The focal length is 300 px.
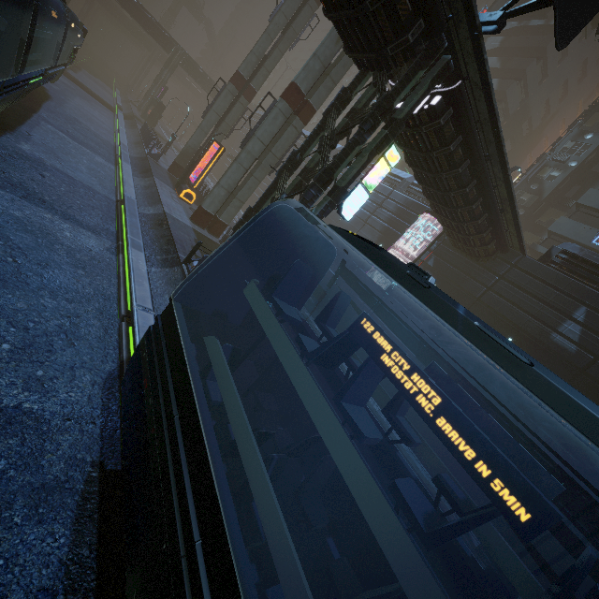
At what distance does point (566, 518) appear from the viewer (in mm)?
13070

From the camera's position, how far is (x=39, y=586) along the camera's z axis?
400 centimetres

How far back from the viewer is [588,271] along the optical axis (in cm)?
1628

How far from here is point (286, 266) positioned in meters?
6.02

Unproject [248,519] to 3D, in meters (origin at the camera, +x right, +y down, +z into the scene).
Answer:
(-0.59, 2.56, 3.48)

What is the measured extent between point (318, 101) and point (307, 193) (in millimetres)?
11071

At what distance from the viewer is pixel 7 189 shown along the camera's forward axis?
10.3 metres

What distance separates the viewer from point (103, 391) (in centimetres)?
687

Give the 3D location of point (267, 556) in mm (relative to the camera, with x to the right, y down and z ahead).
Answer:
(-398, 3170, 3695)

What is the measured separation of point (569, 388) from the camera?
2.54 metres

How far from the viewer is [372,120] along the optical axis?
33.5 ft

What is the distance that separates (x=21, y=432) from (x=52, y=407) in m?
0.70

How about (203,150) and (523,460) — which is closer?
(523,460)

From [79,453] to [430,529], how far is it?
20.1 feet

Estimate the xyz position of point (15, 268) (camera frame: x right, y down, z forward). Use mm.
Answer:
(-7469, -824, 7875)

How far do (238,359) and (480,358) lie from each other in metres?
16.9

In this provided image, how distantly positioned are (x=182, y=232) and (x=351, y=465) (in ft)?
52.6

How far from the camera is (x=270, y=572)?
11.7 ft

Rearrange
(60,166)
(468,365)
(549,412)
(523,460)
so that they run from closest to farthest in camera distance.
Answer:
(549,412), (523,460), (60,166), (468,365)

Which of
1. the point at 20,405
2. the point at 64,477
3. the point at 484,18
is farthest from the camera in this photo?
the point at 484,18

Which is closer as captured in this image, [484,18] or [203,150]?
[484,18]

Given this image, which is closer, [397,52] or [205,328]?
[205,328]

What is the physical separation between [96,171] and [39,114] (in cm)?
565
